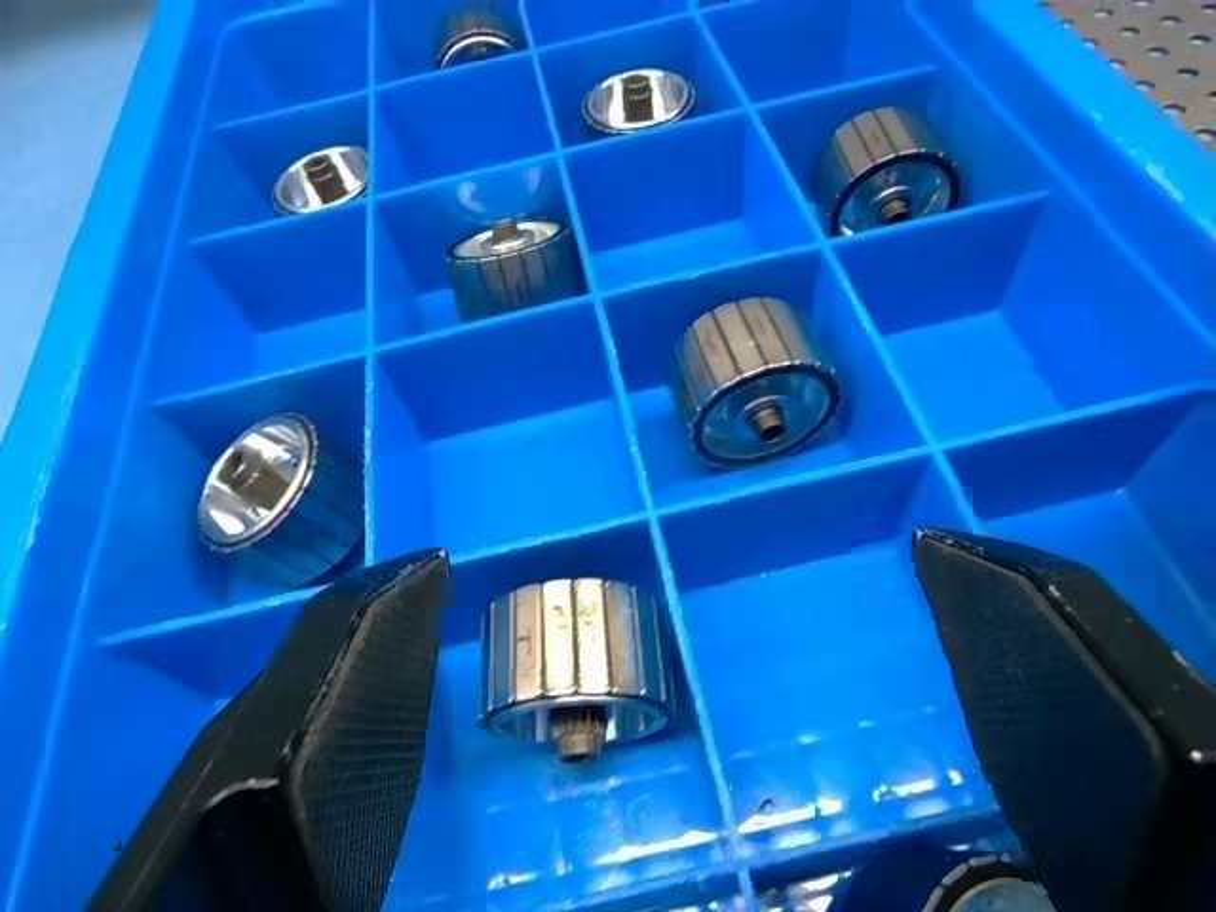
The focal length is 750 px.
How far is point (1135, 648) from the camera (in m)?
0.068
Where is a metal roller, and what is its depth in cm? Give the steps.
Location: (576, 673)
Edges: (483, 669), (669, 669)
Apparent size = 669 - 483 = 186 px
Physical size ~ 3.1 cm
Depth = focal length * physical size / apparent size = 750 * 3.1 / 186 = 12.5 cm
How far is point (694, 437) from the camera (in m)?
0.160
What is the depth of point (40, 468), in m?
0.129
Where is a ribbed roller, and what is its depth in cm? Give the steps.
Location: (884, 171)
Edges: (814, 184), (945, 151)
Apparent size = sqrt((945 - 814)**2 + (184 - 151)**2) = 135 px
Physical size ~ 3.2 cm
Depth = focal length * physical size / apparent size = 750 * 3.2 / 135 = 17.8 cm
